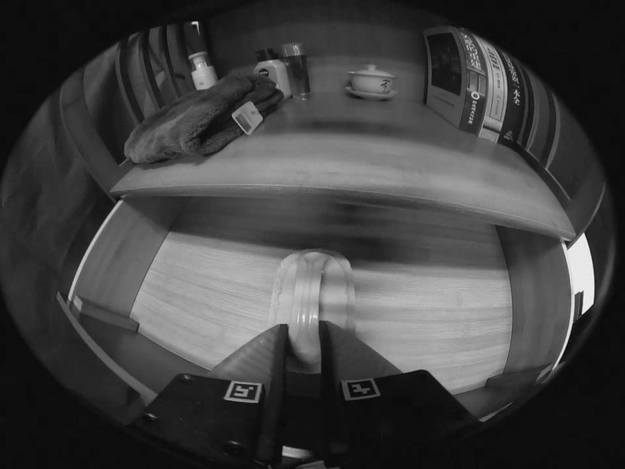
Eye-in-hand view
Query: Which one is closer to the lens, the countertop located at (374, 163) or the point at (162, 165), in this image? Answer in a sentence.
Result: Of the countertop located at (374, 163) and the point at (162, 165), the lower depth value goes to the countertop located at (374, 163).
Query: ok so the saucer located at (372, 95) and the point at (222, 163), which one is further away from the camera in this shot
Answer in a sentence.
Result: Depth comparison of the saucer located at (372, 95) and the point at (222, 163): the farther is the saucer located at (372, 95).
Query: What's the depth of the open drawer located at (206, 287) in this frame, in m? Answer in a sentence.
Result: From the look of it, the open drawer located at (206, 287) is 0.219 m from the camera.
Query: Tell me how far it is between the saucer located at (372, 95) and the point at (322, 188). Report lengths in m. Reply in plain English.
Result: Straight-line distance, the saucer located at (372, 95) to the point at (322, 188): 0.274 m.
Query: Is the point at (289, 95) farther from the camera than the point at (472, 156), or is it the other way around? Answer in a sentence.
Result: Of the point at (289, 95) and the point at (472, 156), the camera is farther from the point at (289, 95).
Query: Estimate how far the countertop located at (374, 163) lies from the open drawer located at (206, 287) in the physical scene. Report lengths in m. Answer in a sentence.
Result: The real-world distance between the open drawer located at (206, 287) and the countertop located at (374, 163) is approximately 0.226 m.
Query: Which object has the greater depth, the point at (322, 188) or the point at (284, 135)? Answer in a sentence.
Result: Between the point at (322, 188) and the point at (284, 135), the more distant from the lens is the point at (284, 135).
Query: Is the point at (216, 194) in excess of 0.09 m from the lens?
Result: Yes.
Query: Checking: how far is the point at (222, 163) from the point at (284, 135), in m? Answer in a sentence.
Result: The point at (284, 135) lies at a distance from the point at (222, 163) of about 0.070 m.
